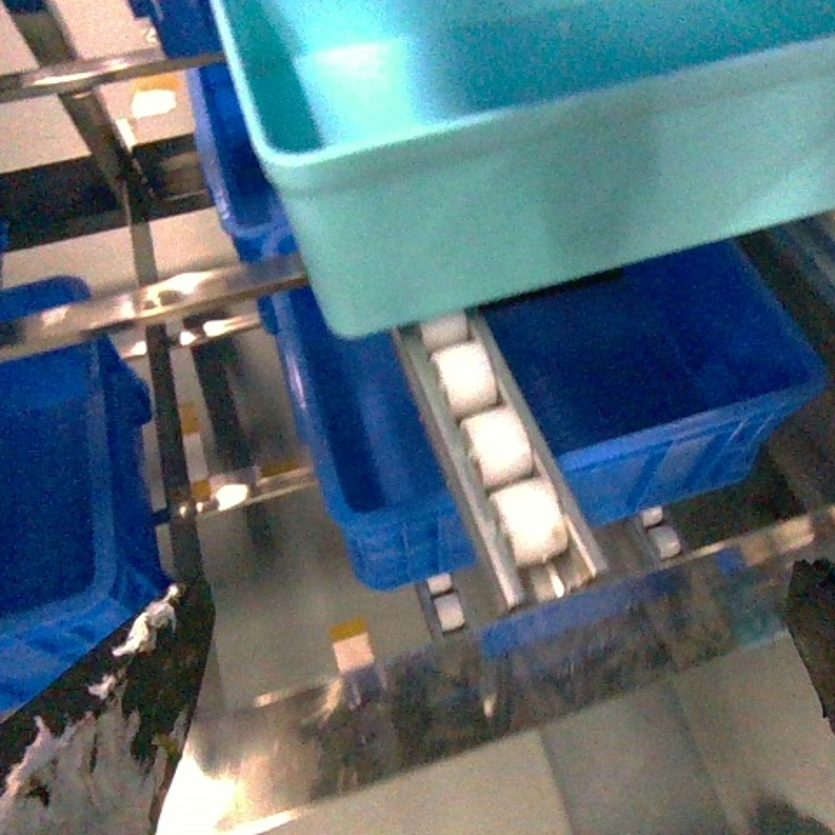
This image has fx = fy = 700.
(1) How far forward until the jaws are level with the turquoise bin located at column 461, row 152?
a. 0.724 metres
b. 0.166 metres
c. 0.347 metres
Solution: b.
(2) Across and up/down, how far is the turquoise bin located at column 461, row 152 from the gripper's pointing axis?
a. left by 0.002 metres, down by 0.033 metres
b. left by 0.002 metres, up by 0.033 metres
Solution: b.
